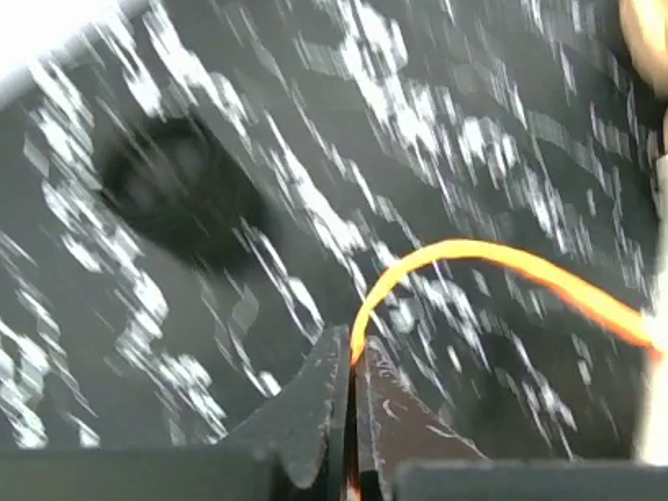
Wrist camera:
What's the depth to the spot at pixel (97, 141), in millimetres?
568 mm

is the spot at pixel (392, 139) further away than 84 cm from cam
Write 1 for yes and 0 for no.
0

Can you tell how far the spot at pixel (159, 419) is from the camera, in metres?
0.48 m

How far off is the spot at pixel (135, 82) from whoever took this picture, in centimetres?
58 cm

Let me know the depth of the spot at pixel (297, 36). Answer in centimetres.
56 cm

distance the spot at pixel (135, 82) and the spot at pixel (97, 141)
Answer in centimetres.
6 cm

